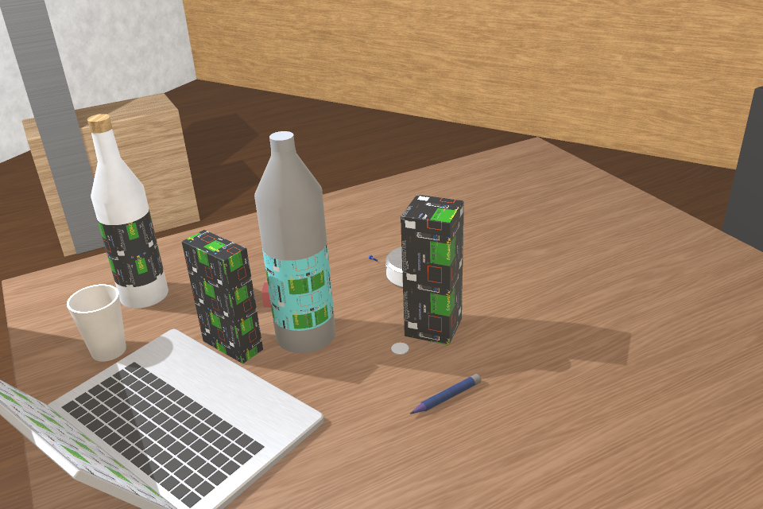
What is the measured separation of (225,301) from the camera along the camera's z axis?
38.13 inches

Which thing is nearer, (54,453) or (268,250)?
(54,453)

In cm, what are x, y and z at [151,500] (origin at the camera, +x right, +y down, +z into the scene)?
(-22.9, 24.5, 72.3)

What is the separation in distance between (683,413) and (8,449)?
180.7 cm

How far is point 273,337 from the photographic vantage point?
1063mm

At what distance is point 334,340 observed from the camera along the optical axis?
1051 millimetres

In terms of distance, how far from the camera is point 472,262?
3.979ft

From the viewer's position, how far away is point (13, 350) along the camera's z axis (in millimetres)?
1064

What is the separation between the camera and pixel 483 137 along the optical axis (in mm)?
3711

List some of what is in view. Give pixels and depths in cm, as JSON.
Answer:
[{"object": "box", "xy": [432, 267], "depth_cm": 97.1}]

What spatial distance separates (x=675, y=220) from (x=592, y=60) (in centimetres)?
227.2

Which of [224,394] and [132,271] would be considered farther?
[132,271]

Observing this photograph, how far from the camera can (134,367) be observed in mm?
998

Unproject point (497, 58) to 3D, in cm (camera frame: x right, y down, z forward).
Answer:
(57.4, -97.3, 360.3)

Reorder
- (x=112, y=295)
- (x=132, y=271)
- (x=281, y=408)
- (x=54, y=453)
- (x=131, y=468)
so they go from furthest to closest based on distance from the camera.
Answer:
(x=132, y=271), (x=112, y=295), (x=281, y=408), (x=131, y=468), (x=54, y=453)

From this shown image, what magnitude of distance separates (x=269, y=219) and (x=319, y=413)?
0.25 meters

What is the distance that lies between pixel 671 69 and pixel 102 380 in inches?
116.06

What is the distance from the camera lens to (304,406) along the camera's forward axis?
91.9 centimetres
